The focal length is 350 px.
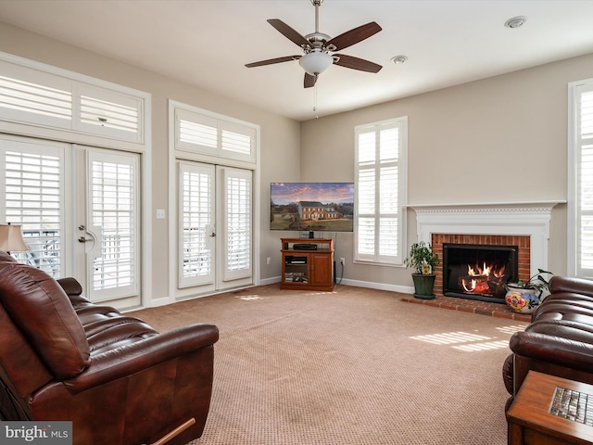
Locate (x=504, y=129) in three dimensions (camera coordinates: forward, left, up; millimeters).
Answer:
(4473, -2662, 1192)

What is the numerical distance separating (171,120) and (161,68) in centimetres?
64

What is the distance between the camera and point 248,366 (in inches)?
105

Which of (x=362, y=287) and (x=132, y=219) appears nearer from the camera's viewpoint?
(x=132, y=219)

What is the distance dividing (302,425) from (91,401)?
107 cm

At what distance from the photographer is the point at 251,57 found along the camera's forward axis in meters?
4.01

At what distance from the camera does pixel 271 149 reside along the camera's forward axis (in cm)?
613

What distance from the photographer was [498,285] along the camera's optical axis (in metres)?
4.65

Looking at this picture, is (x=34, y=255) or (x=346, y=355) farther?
(x=34, y=255)

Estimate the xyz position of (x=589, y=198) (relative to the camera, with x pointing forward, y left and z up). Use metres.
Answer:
(3.92, -3.29, 0.26)

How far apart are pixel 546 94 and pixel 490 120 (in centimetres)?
63

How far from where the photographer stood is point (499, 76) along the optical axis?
4.49 metres

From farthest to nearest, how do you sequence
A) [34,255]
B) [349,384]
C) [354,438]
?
1. [34,255]
2. [349,384]
3. [354,438]

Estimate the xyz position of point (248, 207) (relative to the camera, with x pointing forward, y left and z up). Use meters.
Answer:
(5.75, 0.79, 0.25)

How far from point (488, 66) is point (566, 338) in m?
3.75

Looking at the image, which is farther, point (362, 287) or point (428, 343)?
point (362, 287)

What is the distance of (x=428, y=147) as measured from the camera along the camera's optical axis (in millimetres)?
5121

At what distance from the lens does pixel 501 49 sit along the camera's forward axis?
3.80 m

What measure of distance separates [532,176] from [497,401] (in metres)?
3.19

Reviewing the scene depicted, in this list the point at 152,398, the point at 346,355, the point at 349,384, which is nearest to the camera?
the point at 152,398

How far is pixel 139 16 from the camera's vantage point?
3.20m

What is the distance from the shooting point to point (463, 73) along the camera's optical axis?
175 inches

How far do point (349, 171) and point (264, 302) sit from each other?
2679mm
